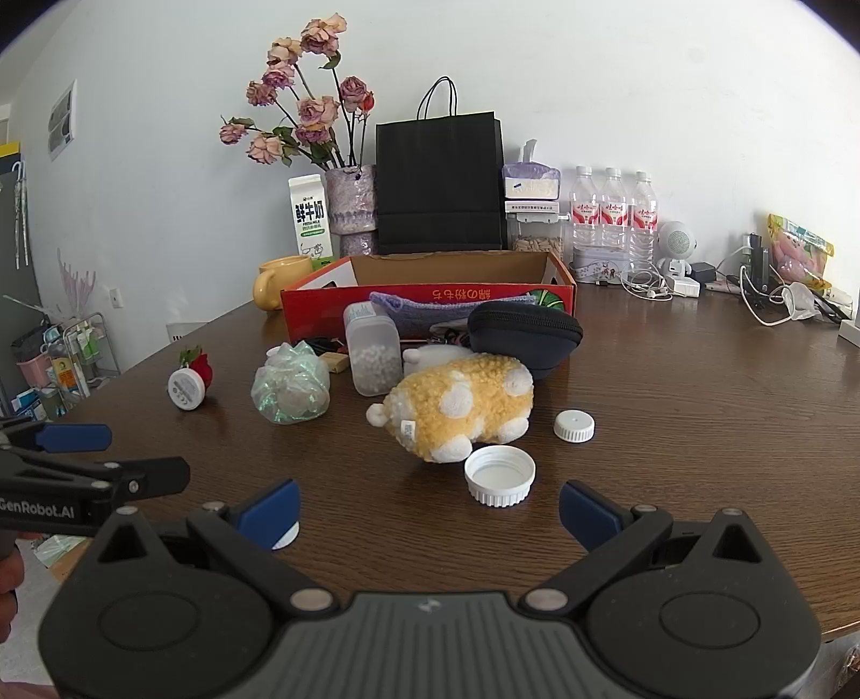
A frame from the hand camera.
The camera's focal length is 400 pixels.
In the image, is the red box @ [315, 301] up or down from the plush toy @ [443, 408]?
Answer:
up
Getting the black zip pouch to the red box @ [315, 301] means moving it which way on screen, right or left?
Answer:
left
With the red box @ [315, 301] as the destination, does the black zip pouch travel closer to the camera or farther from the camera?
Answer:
farther
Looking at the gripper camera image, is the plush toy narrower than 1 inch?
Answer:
no
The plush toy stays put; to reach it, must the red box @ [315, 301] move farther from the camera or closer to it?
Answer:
closer
